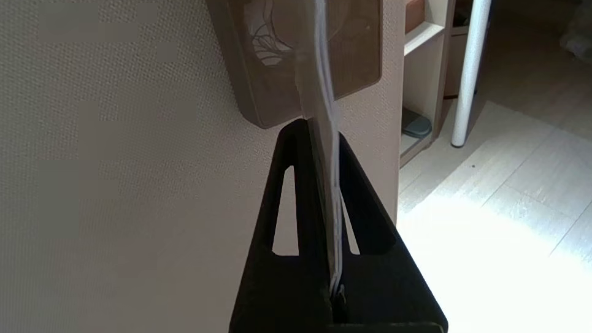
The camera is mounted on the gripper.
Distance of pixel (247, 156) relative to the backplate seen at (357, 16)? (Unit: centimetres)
9.6
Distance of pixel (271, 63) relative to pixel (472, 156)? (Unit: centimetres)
126.0
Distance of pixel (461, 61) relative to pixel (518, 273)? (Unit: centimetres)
72.2
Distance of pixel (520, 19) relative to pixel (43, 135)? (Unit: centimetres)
205.5
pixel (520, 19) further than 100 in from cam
No.
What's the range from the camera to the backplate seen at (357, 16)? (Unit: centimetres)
18.7
